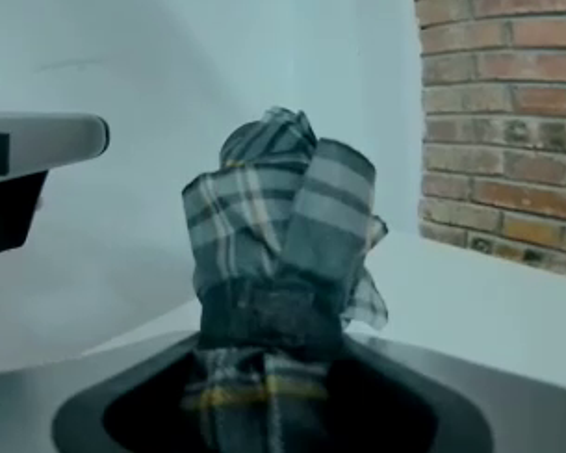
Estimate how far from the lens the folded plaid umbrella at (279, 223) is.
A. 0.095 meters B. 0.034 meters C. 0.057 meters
A
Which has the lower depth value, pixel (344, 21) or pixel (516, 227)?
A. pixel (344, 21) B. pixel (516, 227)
A
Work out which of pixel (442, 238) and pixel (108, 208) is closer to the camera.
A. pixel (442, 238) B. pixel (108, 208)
B
